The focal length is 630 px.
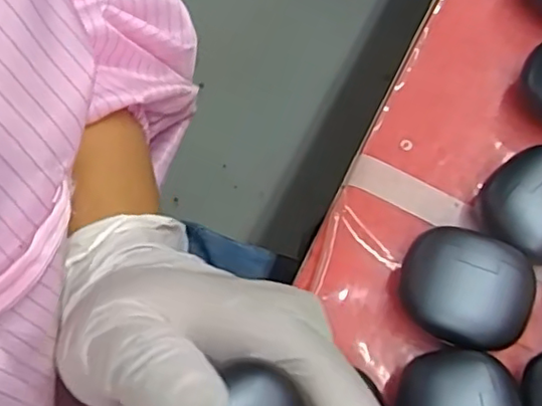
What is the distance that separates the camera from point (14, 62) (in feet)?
0.514

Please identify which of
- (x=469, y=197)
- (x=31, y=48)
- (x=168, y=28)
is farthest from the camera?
(x=469, y=197)

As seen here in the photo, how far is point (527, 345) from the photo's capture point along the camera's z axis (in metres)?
0.284

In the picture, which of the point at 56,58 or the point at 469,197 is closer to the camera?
the point at 56,58

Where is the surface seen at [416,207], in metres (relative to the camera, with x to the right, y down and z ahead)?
(0.073, 0.002, 0.312)

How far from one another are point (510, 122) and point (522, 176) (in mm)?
53

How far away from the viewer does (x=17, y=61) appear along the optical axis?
6.19 inches

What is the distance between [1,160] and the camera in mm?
159

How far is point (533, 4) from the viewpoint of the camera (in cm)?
35.8

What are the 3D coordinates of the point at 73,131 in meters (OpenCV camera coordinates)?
(-0.053, -0.019, 0.169)

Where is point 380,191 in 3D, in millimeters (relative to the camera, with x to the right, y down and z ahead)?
(56, -6, 318)

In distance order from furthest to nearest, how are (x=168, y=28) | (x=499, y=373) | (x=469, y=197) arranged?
1. (x=469, y=197)
2. (x=168, y=28)
3. (x=499, y=373)

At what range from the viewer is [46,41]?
16.1cm

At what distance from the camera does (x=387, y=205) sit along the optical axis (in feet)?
1.030

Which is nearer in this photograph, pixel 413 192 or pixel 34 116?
pixel 34 116

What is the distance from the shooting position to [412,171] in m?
0.323

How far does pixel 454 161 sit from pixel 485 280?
0.263 feet

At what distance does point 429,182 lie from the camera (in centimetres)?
31.9

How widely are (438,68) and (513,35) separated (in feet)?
0.161

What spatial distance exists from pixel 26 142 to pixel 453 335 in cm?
19.1

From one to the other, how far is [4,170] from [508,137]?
0.836 ft

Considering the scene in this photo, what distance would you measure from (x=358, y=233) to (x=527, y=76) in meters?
0.123

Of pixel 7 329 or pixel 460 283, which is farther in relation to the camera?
pixel 460 283
